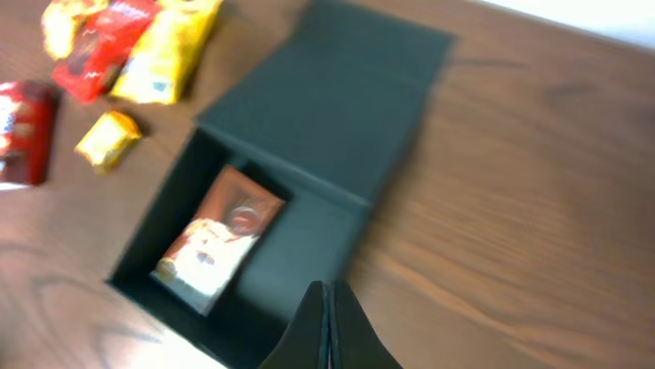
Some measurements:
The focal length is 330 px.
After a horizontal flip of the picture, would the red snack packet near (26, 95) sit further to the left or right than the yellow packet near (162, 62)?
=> right
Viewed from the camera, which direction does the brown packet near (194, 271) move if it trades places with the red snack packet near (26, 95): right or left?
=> left
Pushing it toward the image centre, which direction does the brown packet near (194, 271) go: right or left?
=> right
